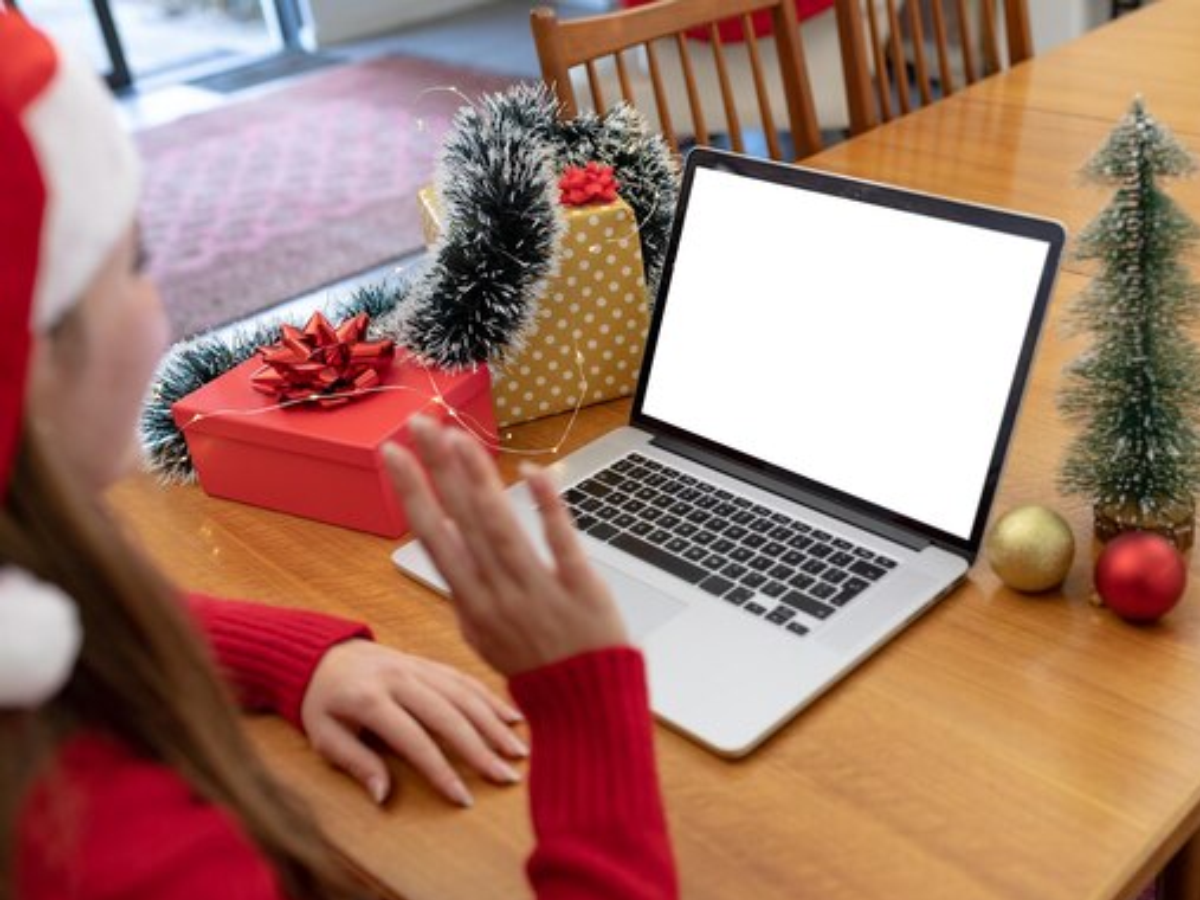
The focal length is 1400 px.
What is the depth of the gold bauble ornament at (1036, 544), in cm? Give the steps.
Edges: (1031, 504), (1031, 594)
True size ≈ 5.9 cm
Size in pixels = 594 - 504 = 90 px
Depth = focal length × true size / size in pixels = 1400 × 5.9 / 90 = 91.8 cm
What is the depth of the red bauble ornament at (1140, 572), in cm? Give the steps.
Edges: (1093, 578), (1186, 578)
True size ≈ 5.9 cm
Size in pixels = 1186 - 1093 = 93 px
Depth = focal length × true size / size in pixels = 1400 × 5.9 / 93 = 88.8 cm
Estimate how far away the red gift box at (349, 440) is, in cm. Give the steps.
Edges: (208, 385), (492, 440)
True size ≈ 22.3 cm
Size in pixels = √((492 - 208)² + (440 - 385)²) = 289 px
Depth = focal length × true size / size in pixels = 1400 × 22.3 / 289 = 108.0 cm
